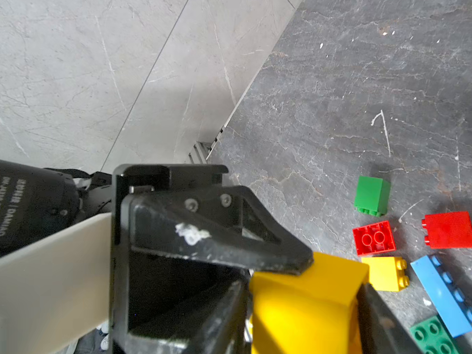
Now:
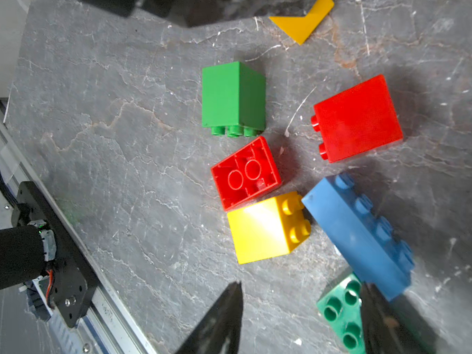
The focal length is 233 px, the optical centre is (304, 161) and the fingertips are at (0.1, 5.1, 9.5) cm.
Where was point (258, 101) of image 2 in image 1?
[386, 198]
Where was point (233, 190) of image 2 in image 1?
[364, 245]
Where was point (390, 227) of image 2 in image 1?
[463, 295]
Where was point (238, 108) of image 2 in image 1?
[378, 203]
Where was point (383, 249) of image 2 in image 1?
[457, 304]
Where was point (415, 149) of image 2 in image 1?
out of view
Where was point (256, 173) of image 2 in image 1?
[380, 240]
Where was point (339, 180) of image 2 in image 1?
[434, 259]
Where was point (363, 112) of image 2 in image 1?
[454, 227]
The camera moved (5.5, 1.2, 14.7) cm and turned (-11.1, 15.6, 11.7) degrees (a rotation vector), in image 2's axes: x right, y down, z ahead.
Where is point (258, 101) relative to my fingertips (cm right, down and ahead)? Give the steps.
Match in image 1: (386, 198)
Lens distortion: small
Without the rotation = (386, 198) rotated by (11.1, -15.6, -11.7) degrees = (320, 142)
Shift in x = 320 - 258 = 62 px
Pixels from centre = 320 - 304 = 16 px
Depth = (focal length * move right - pixels from centre * move ahead) / shift = (233 * 5.5 - 16 * 14.7) / 62 = (1281.5 - 235.2) / 62 = 1046.3 / 62 = 16.9 cm
Right of the camera: about -3.3 cm
Down from the camera: about -4.0 cm
Offset = (right, down, depth) - fingertips = (-3.3, -4.0, 16.9) - (0.1, 5.1, 9.5) = (-3.4, -9.1, 7.4) cm
Between the fingers? no
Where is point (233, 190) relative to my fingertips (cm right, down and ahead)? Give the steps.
Match in image 1: (364, 245)
Lens distortion: small
Without the rotation = (364, 245) rotated by (11.1, -15.6, -11.7) degrees = (308, 188)
Shift in x = 308 - 233 = 75 px
Pixels from centre = 308 - 304 = 4 px
Depth = (focal length * move right - pixels from centre * move ahead) / shift = (233 * 5.5 - 4 * 14.7) / 75 = (1281.5 - 58.8) / 75 = 1222.7 / 75 = 16.3 cm
Right of the camera = (x - centre x) * depth / focal length = (233 - 304) * 16.3 / 233 = -5.0 cm
Down from the camera = (y - centre y) * depth / focal length = (190 - 161) * 16.3 / 233 = 2.0 cm
Offset = (right, down, depth) - fingertips = (-5.0, 2.0, 16.3) - (0.1, 5.1, 9.5) = (-5.1, -3.1, 6.8) cm
Between the fingers? no
